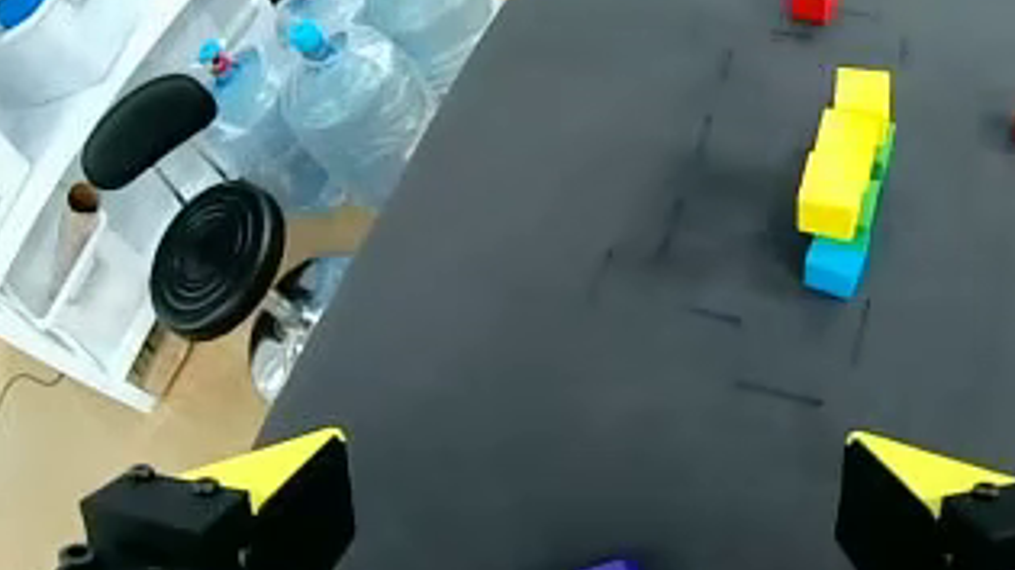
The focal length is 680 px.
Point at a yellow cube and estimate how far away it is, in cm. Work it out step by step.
Position in the image: (829, 198)
Endpoints: (821, 237), (841, 155)
Apparent span = √((841 − 821)² + (237 − 155)²) = 84 px
Real span ≈ 4.2 cm
Depth = focal length × real span / apparent span = 680 × 4.2 / 84 = 34.0 cm
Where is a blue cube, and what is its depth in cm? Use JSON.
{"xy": [836, 262], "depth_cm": 35.5}
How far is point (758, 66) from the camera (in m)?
0.49
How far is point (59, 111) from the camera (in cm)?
108.6
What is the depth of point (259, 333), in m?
1.30
